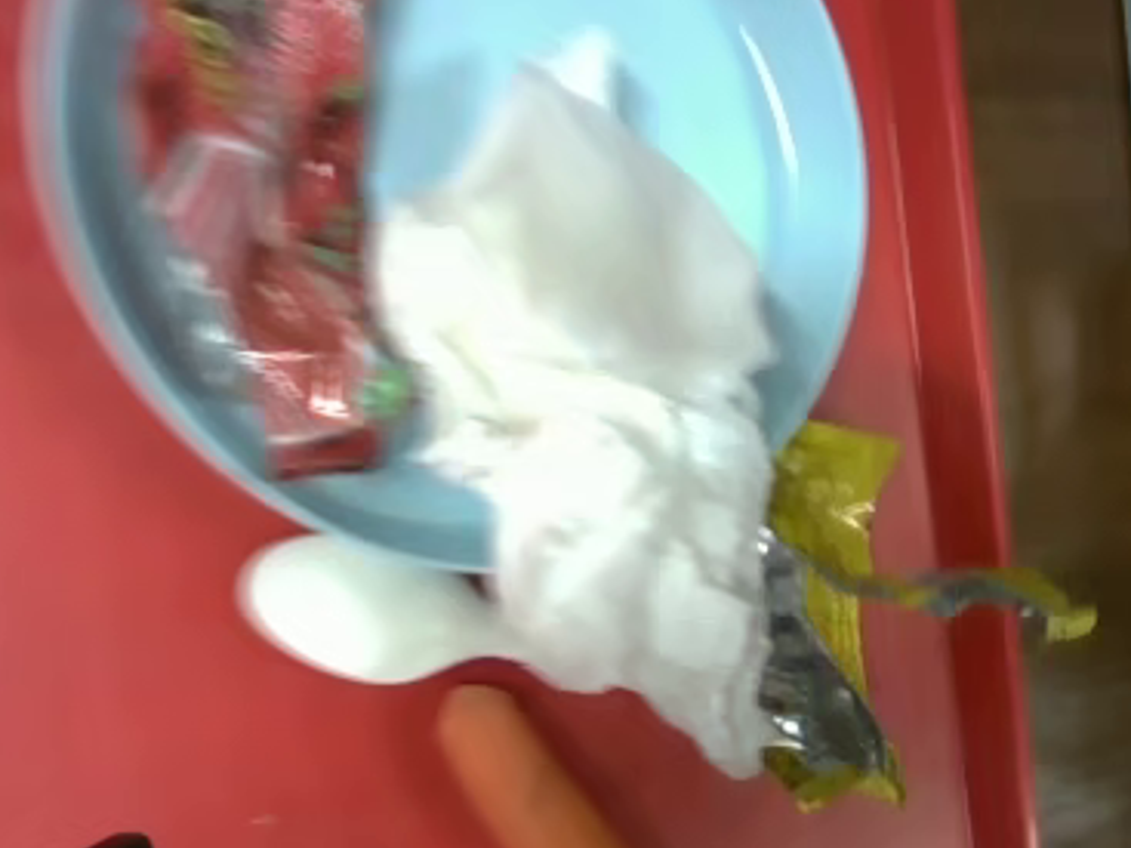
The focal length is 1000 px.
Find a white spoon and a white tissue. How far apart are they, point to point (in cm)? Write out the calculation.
White spoon: pixel (383, 621), depth ~ 22.7 cm
White tissue: pixel (568, 266), depth ~ 19.8 cm
Difference in the image plane ~ 8.5 cm
Depth difference = 22.7 - 19.8 = 2.9 cm
Distance = sqrt(difference in the image plane**2 + depth difference**2) = sqrt(8.5**2 + 2.9**2) = 9.0 cm
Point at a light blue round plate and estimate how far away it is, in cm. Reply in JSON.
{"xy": [738, 81], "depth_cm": 25.9}
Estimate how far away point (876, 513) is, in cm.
29.1
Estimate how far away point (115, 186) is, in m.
0.194
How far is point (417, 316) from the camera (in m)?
0.204
